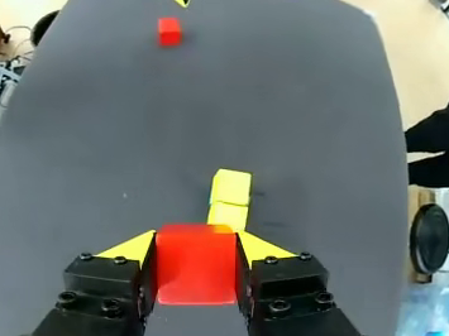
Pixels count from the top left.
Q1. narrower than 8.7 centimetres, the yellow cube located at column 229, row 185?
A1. yes

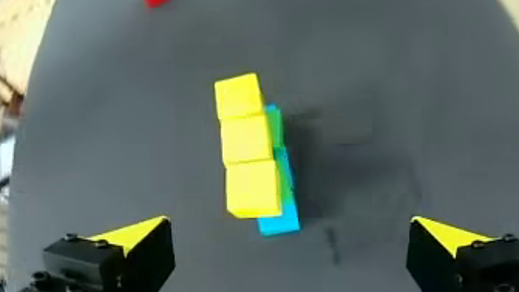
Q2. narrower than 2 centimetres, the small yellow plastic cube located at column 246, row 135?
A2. no

